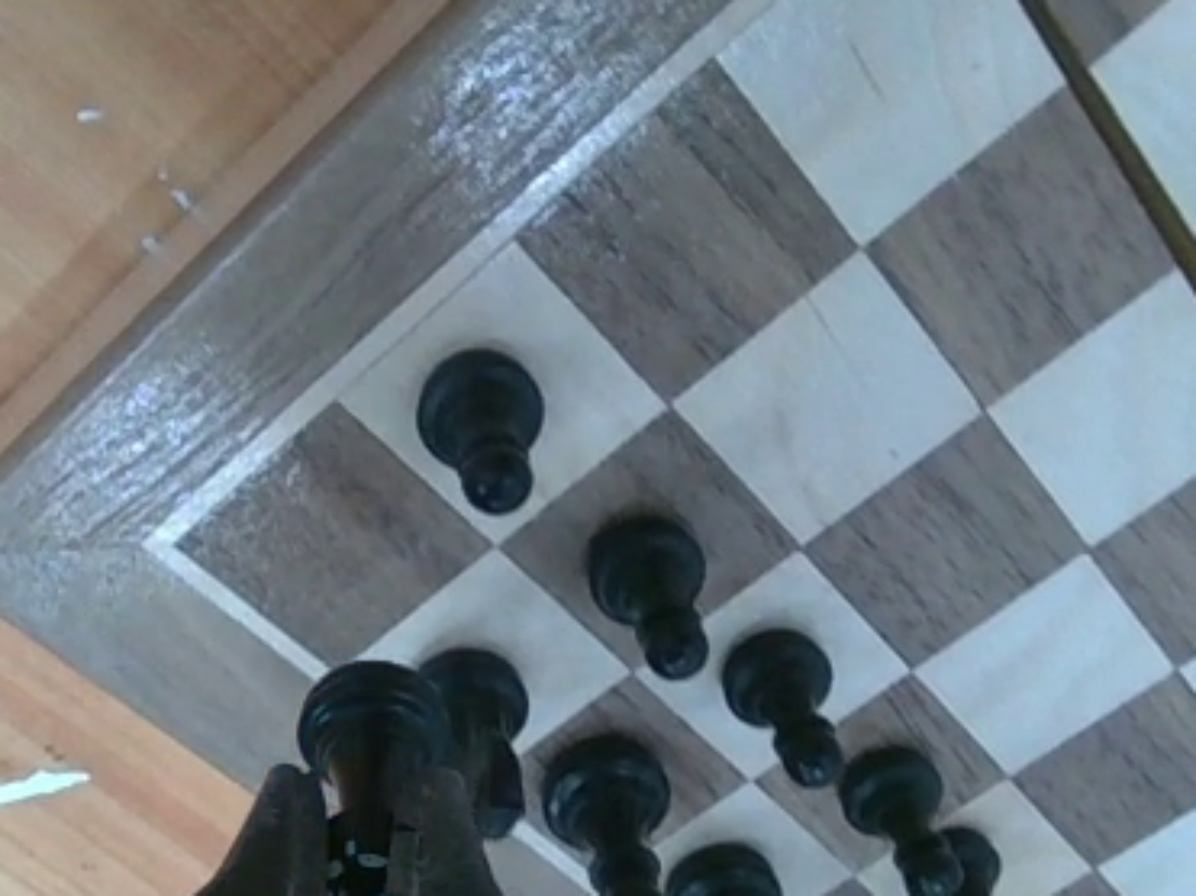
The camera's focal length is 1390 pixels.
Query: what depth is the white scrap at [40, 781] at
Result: Approximately 23.8 cm
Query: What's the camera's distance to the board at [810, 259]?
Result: Approximately 16.8 cm
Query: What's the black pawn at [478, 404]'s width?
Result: Approximately 1.5 cm
